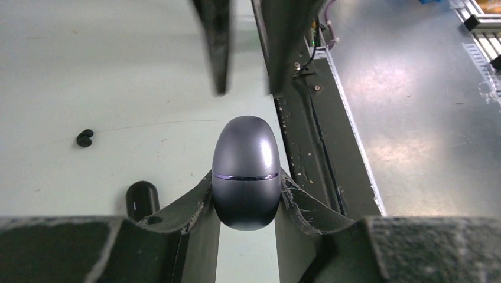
**Question:** To avoid the small black earbud, does the gripper go right or left?
**Answer:** right

**Question:** Is the closed black oval case seen at <142, 200> inside the sphere of radius 9 cm centered on the gripper fingertips? Return a boolean.
**Answer:** False

**Question:** in the photo, does the closed black oval case seen at <142, 200> have to go down or up to get to the small black earbud?
**Answer:** up

